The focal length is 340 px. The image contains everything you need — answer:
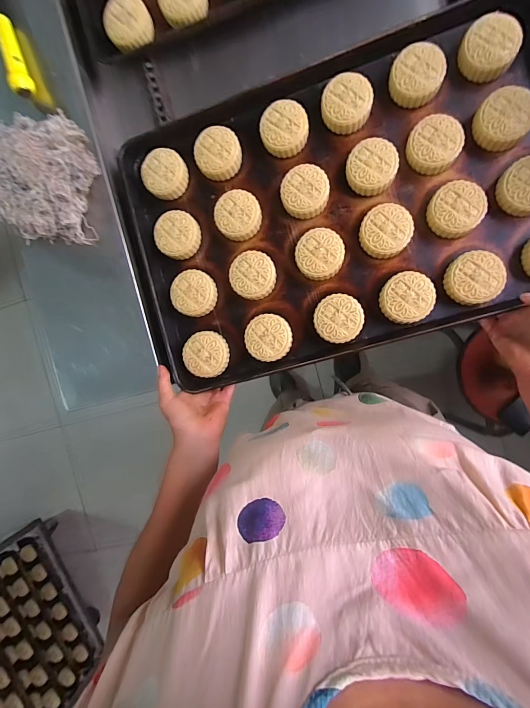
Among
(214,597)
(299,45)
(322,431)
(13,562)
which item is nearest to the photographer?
(214,597)

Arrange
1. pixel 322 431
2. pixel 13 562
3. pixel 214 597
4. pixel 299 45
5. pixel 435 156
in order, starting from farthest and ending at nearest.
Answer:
1. pixel 13 562
2. pixel 299 45
3. pixel 435 156
4. pixel 322 431
5. pixel 214 597

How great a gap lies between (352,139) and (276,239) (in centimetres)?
17.4

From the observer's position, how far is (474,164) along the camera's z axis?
1.525 feet

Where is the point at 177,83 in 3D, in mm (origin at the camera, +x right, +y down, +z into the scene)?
(-137, -423, 536)

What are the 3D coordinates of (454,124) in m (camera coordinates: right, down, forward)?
(0.245, -0.296, 0.442)

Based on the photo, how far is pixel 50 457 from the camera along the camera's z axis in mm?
1597

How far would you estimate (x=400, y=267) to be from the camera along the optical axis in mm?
482

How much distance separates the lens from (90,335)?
0.551 metres

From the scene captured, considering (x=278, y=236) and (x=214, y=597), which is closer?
(x=214, y=597)

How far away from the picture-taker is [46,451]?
1595 mm

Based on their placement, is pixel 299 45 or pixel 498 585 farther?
pixel 299 45

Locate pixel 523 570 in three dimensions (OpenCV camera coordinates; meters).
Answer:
(0.143, 0.120, 0.190)

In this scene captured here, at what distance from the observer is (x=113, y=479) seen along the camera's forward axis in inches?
69.37

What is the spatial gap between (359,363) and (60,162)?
1126 millimetres

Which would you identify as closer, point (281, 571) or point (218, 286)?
point (281, 571)

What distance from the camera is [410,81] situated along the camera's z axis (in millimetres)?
449

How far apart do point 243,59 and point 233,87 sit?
4.3 cm

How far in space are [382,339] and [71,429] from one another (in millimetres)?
1597

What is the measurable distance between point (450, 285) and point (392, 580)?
14.60 inches

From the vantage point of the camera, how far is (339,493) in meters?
0.268

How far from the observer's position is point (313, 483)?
27.7cm

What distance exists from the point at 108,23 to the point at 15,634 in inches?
72.01
